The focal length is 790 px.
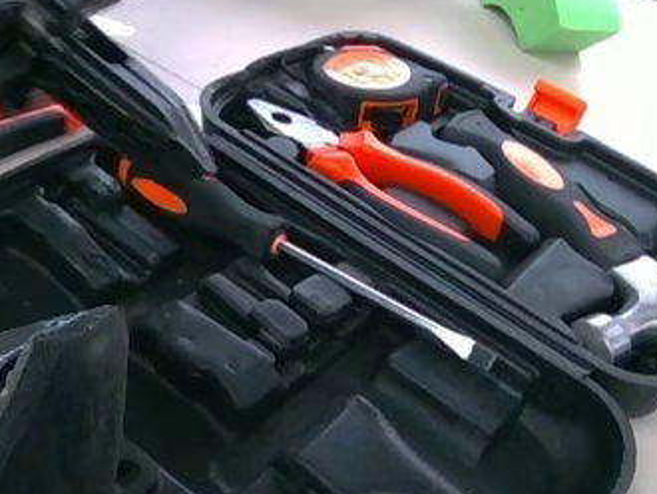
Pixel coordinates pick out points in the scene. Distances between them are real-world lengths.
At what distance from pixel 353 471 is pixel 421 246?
0.106 m

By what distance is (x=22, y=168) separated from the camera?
0.994ft

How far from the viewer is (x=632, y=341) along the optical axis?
302mm

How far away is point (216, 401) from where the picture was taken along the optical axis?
10.18 inches

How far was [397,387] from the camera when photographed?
276 millimetres

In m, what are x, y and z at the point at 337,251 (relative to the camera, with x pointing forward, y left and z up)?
(0.310, -0.003, -0.002)

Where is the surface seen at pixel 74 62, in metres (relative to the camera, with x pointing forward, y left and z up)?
(0.272, 0.089, 0.064)

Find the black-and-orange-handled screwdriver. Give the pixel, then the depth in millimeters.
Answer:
(281,238), 311 millimeters

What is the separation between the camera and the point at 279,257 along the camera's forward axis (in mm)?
308

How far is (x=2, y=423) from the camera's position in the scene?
2.65 inches

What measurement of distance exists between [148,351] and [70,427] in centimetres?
19.5

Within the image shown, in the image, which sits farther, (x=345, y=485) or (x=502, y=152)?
(x=502, y=152)

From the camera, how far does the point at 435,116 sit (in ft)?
1.342

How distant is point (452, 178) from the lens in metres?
0.350

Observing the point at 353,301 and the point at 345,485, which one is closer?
the point at 345,485

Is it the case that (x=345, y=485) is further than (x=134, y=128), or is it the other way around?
(x=134, y=128)

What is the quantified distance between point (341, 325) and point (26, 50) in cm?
15.0

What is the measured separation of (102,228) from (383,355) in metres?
0.120
